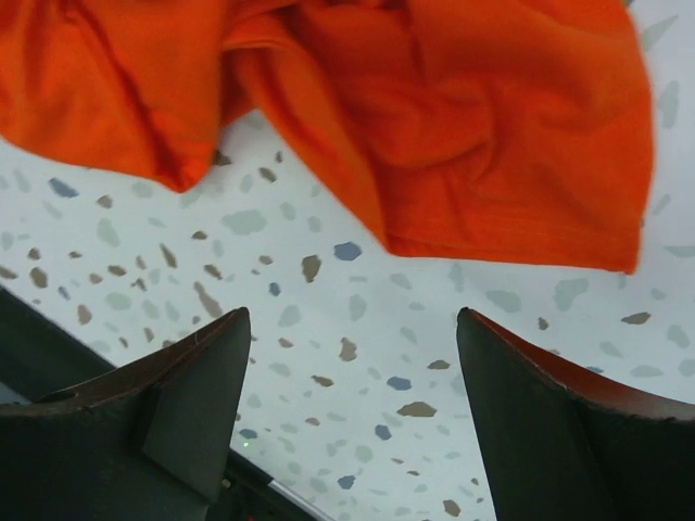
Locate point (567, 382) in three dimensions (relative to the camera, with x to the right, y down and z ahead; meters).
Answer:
(0.041, 0.023, 0.083)

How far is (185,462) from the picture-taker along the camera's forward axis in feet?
0.30

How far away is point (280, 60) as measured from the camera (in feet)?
0.61

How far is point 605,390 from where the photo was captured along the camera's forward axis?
0.08m

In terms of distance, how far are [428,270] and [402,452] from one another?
0.16 meters

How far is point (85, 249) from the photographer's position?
28.9cm

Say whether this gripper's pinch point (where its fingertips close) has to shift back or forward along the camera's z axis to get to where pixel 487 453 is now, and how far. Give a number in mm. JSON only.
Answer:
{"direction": "back", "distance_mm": 33}

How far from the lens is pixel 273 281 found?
0.870 ft

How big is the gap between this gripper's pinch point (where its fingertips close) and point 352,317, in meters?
0.12

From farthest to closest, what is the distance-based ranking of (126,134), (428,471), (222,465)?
(428,471), (126,134), (222,465)

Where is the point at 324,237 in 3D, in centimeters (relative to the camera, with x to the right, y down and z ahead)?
(-1.8, -1.7, 24.1)

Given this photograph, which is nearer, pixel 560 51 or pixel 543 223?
pixel 560 51

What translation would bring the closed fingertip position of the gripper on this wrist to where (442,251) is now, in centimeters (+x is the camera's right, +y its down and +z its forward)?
(4.7, -2.6, 7.4)

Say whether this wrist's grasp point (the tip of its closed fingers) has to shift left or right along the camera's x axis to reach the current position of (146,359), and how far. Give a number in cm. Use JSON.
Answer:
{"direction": "left", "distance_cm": 4.7}

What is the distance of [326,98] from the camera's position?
0.18m

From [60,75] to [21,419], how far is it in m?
0.24

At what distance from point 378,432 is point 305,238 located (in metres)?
0.16

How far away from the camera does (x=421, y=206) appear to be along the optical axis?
213 mm

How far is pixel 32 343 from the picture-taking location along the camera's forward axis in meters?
0.35

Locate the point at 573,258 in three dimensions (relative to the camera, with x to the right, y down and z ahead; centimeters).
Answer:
(10.7, -0.4, 20.9)

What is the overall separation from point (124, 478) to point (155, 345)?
0.28 metres

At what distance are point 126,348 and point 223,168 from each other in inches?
7.27

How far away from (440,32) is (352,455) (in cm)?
29.0

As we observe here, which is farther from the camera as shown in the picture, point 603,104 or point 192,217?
point 192,217

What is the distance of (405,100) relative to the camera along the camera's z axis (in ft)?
0.63

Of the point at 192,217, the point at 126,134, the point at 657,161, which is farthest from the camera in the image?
the point at 192,217

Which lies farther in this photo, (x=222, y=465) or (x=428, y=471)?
(x=428, y=471)
